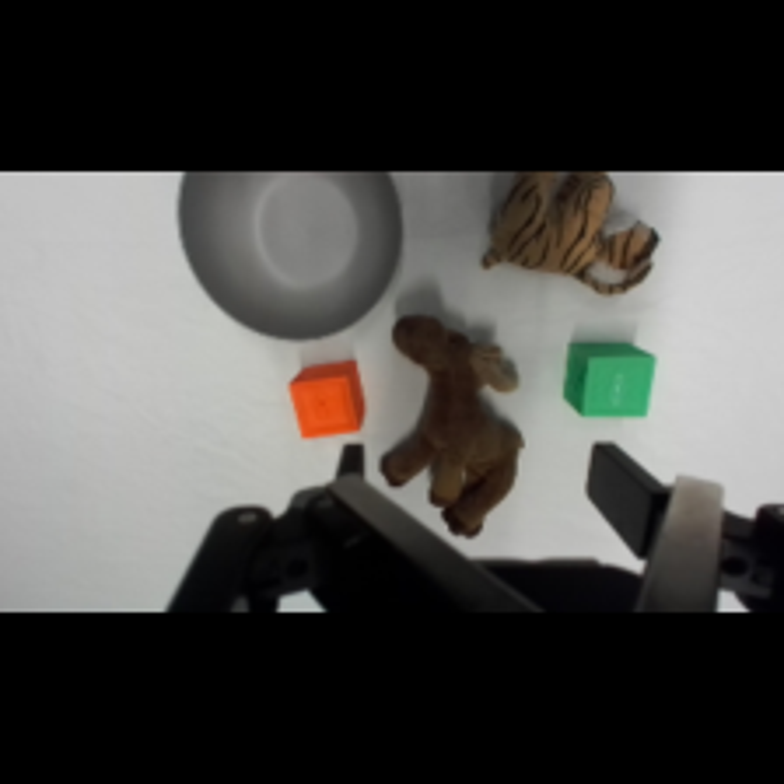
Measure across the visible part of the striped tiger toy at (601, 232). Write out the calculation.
Physical size: about 12.3 cm
Edges: (502, 211), (656, 244)
Apparent size = sqrt((656 - 502)^2 + (244 - 211)^2) = 157 px
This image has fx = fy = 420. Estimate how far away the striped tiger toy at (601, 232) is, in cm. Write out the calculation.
Distance = focal length * physical size / apparent size = 420 * 12.3 / 157 = 32.9 cm
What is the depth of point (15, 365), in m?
0.439
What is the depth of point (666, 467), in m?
0.440
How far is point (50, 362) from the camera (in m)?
0.436
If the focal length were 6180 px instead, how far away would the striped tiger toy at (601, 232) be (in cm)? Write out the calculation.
Distance = focal length * physical size / apparent size = 6180 * 12.3 / 157 = 484.2 cm
